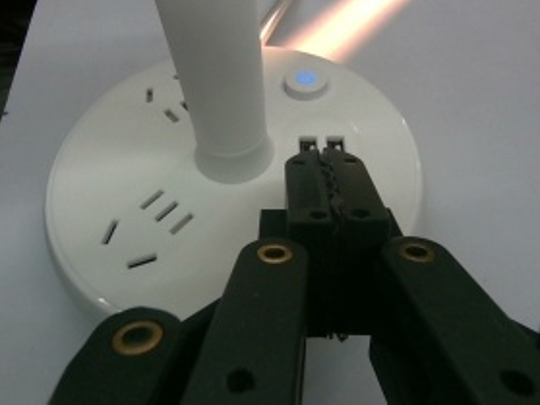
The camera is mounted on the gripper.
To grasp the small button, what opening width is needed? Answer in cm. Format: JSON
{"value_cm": 1.5}

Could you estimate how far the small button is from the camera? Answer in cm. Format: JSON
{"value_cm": 15.1}

